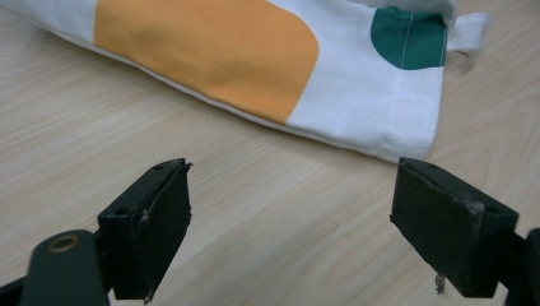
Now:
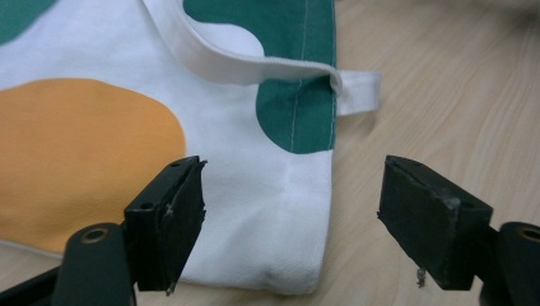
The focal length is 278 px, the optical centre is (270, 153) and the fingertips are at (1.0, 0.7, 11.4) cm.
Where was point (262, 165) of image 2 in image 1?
[377, 74]
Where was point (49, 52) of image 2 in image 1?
out of view
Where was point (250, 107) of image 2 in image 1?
[366, 30]
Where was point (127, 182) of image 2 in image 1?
[277, 58]
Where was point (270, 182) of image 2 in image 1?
[383, 84]
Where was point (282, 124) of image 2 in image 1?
[394, 47]
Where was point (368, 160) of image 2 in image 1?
[464, 92]
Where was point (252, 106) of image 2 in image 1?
[368, 29]
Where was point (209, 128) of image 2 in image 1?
[333, 38]
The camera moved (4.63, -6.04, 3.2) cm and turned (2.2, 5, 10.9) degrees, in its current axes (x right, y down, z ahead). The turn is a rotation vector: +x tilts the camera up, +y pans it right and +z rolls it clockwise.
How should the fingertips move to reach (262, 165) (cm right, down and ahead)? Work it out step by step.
Same point in image 1: (377, 74)
Lens distortion: small
Without the rotation = (377, 74) rotated by (-2.2, -5, -10.9) degrees = (334, 72)
Shift in y = 72 − 165 = -93 px
Pixels from centre = 72 − 153 = -81 px
Depth = (focal length × move down − pixels from centre × move ahead) ÷ shift = (278 × (-6.04) − (-81) × 3.2) ÷ (-93) = (-1679.12 − (-259.2)) ÷ (-93) = -1419.92 ÷ (-93) = 15.3 cm
Right of the camera = (x − centre x) × depth ÷ focal length = (262 − 270) × 15.3 ÷ 278 = -0.4 cm
Down from the camera = (y − centre y) × depth ÷ focal length = (165 − 153) × 15.3 ÷ 278 = 0.7 cm
From the fingertips = (right, down, depth) − fingertips = (-0.4, 0.7, 15.3) − (1.0, 0.7, 11.4) = (-1.4, 0.0, 3.9) cm
Would the fingertips close on that exact spot? no
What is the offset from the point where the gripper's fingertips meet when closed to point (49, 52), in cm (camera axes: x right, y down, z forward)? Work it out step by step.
Same point in image 1: out of view, so can't triangulate
Depth ≈ 18.3 cm
Right of the camera ≈ -14.8 cm
Down from the camera ≈ -6.7 cm
From the fingertips = (right, down, depth) − fingertips = (-14.8, -6.7, 18.3) − (1.0, 0.7, 11.4) = (-15.8, -7.4, 6.9) cm
Would the fingertips close on that exact spot? no
